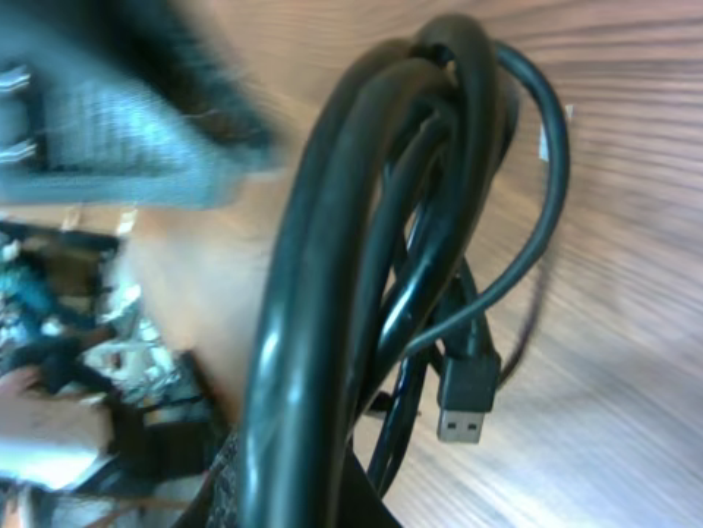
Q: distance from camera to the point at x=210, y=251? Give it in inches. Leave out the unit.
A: 25.1
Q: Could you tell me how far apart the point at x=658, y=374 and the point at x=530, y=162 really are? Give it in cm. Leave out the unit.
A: 14.3
